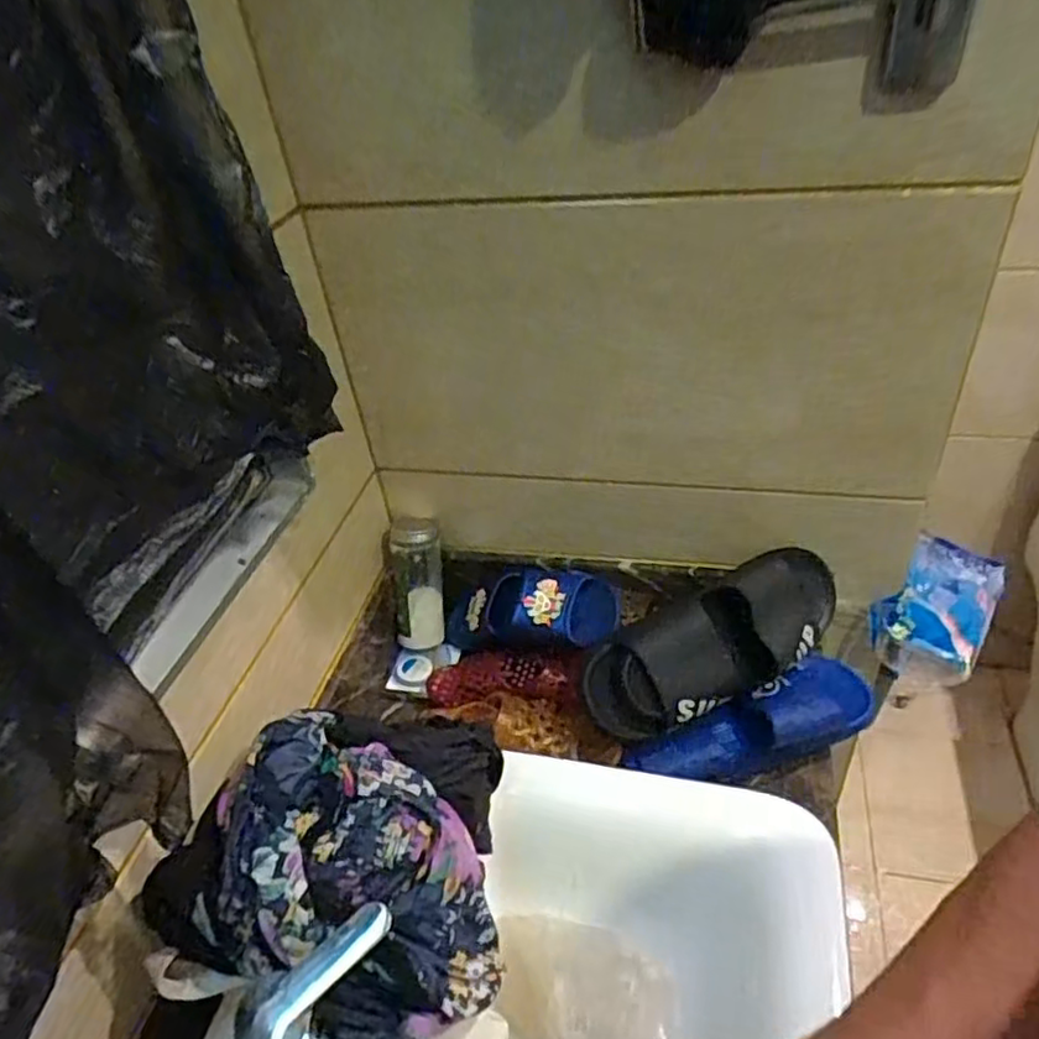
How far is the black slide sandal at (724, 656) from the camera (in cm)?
78.2
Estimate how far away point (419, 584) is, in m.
0.912
